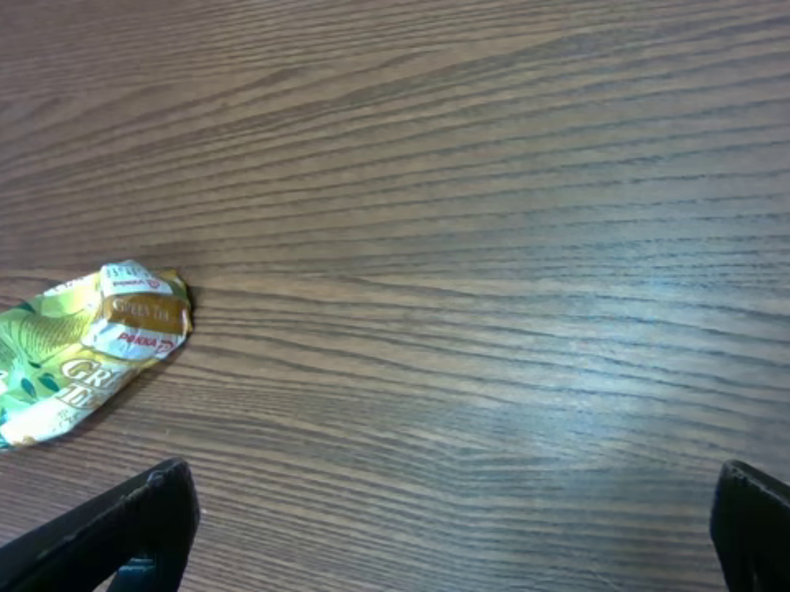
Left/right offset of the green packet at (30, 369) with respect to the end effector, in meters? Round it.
0.20 m left.
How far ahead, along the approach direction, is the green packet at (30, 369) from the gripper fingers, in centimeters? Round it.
14 cm.
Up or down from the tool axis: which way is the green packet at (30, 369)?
Down.
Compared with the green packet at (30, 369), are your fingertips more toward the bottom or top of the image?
Bottom.
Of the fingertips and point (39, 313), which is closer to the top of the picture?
Point (39, 313).
